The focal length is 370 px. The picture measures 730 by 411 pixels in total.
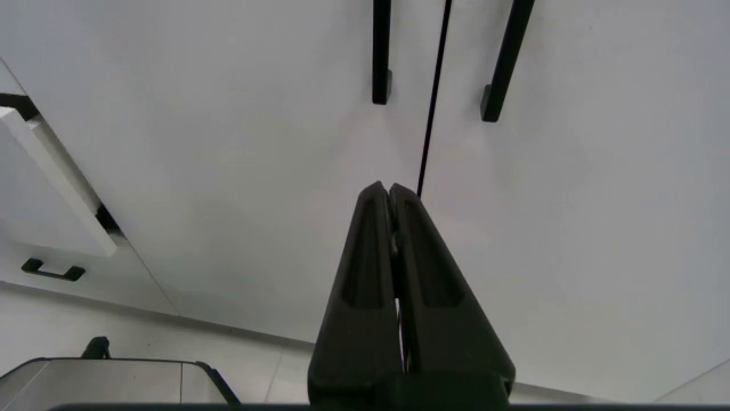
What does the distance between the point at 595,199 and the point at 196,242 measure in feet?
1.447

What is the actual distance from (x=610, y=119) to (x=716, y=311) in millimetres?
272

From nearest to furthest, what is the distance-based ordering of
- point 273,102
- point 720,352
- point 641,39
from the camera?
point 641,39 → point 273,102 → point 720,352

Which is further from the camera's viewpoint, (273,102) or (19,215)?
(19,215)

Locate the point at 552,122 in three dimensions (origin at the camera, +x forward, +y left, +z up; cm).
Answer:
(26.1, -13.5, 6.0)

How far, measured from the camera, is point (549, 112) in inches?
10.07

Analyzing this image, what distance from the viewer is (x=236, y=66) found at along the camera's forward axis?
0.899ft

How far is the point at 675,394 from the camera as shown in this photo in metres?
0.494

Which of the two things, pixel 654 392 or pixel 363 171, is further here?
pixel 654 392

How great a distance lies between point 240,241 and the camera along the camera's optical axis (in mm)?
453

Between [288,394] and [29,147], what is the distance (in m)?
0.536

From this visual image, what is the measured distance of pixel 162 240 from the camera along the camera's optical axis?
1.584 ft

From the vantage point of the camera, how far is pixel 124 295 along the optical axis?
2.129ft

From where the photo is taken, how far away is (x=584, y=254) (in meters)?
0.349

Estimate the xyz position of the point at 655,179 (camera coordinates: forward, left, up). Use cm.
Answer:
(27.9, -22.3, 2.1)

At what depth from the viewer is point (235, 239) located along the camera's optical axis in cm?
45.0

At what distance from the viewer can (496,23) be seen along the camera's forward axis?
0.215 m

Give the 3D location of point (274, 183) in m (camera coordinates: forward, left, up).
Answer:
(0.364, 0.087, 0.024)

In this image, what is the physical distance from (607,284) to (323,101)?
335 mm

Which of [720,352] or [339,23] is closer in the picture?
[339,23]

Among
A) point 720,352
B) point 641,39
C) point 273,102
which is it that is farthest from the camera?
point 720,352

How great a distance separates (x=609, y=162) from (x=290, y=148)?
256 millimetres

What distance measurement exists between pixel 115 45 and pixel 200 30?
0.076 m
